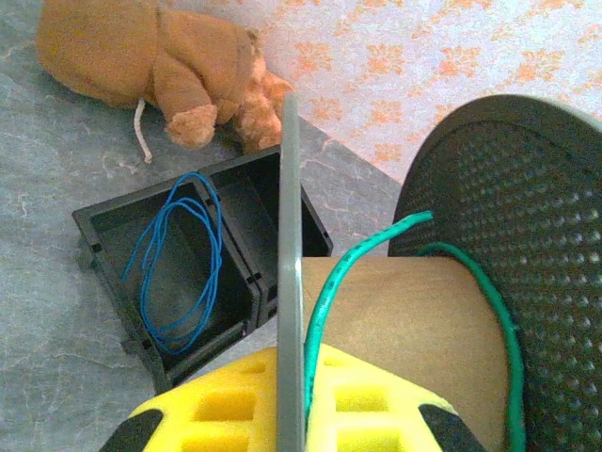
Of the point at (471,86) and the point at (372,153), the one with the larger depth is the point at (372,153).
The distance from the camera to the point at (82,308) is 35.0 centimetres.
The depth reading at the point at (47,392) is 31.8 centimetres.
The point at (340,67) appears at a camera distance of 51.2 centimetres.
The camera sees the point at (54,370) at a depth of 32.4 centimetres.
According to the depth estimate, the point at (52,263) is 34.6 centimetres from the camera.
